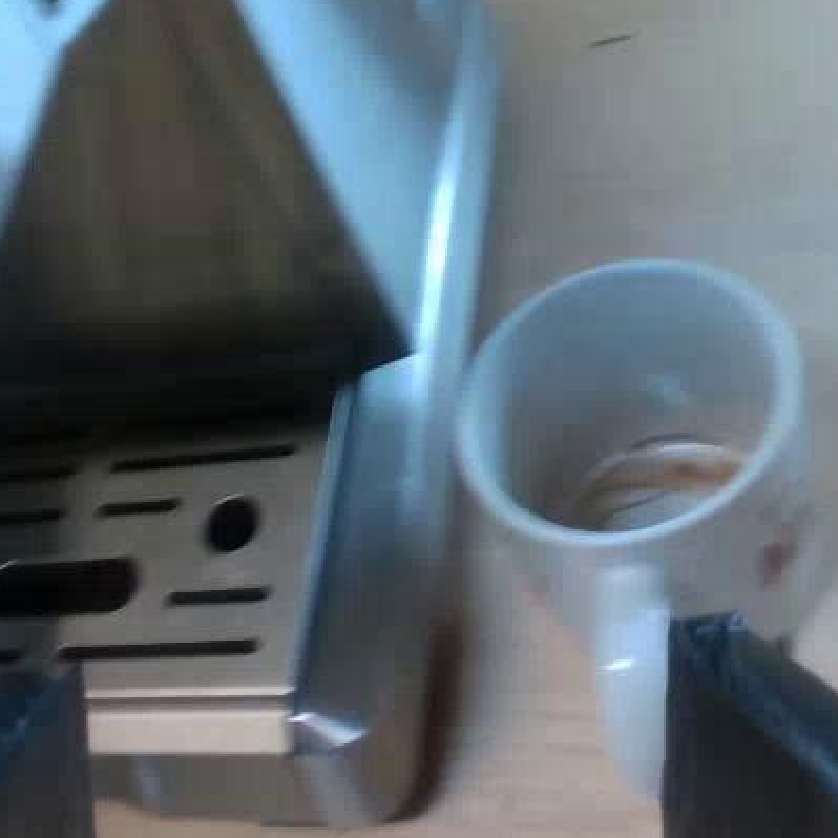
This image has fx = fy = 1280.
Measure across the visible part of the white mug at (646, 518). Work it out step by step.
Actual size ≈ 7.6 cm
Edge pixels: (534, 579), (807, 433)
Size in pixels = √((807 - 534)² + (579 - 433)²) = 310 px
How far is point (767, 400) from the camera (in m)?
0.329
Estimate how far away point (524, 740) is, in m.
0.382
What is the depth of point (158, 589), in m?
0.386
